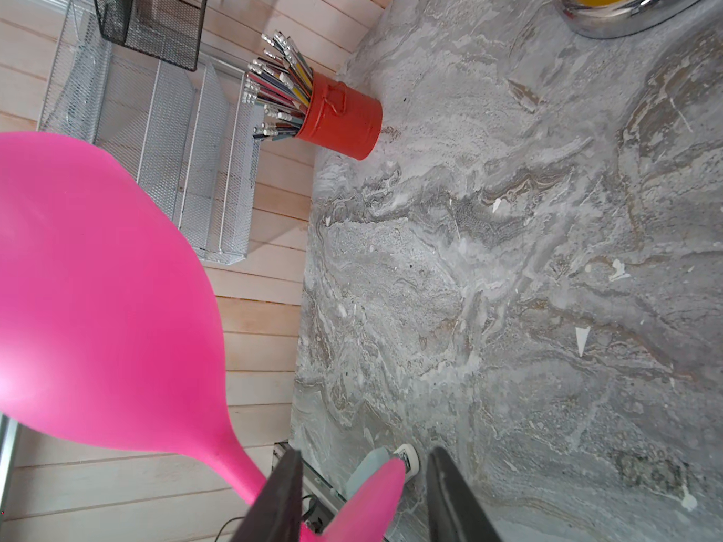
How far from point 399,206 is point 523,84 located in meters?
0.19

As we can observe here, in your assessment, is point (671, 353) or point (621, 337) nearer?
point (671, 353)

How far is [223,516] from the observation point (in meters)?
0.69

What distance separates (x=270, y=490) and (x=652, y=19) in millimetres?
325

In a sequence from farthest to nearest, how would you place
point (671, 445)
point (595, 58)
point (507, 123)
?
point (507, 123) → point (595, 58) → point (671, 445)

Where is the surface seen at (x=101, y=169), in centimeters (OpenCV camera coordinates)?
(-8.9, -3.3, 12.2)

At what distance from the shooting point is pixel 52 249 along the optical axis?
0.10 m

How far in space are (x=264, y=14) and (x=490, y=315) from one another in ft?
2.14

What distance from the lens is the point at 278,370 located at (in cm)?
76.9

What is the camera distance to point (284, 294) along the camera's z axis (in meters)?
0.79

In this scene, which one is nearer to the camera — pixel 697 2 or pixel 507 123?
pixel 697 2

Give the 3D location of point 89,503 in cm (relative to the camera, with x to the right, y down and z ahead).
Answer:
(-45.0, 36.2, 58.8)

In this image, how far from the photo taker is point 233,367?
726mm

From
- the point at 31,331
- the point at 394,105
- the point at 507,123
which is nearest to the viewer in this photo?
the point at 31,331

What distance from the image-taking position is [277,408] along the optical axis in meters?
0.76

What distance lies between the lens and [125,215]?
11.6 cm

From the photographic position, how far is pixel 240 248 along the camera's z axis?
0.62 meters

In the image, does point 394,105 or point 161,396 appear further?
point 394,105

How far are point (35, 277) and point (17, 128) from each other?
2.354 feet

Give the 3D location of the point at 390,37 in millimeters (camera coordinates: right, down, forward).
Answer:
(44, -341, 544)

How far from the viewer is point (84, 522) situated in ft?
1.91

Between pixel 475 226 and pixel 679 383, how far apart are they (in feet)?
0.62

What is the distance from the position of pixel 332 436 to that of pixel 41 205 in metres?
0.50
